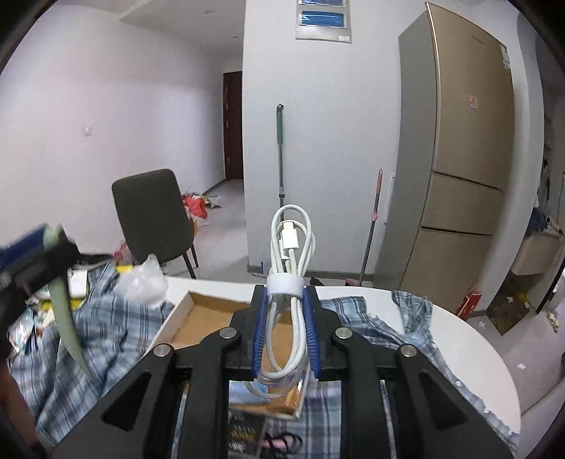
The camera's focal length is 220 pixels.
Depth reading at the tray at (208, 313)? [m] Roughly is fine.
Relative to the camera, the tray at (208, 313) sits at a depth of 0.38 m.
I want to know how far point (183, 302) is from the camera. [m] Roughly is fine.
The camera depth at point (183, 302) is 0.36 m.
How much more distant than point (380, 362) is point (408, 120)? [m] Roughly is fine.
The extra depth of point (408, 120) over point (380, 362) is 0.83 m.
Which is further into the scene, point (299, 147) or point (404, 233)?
In this photo, of point (299, 147) and point (404, 233), the more distant one is point (299, 147).
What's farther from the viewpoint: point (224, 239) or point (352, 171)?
Comparing point (224, 239) with point (352, 171), the object at greater depth is point (224, 239).
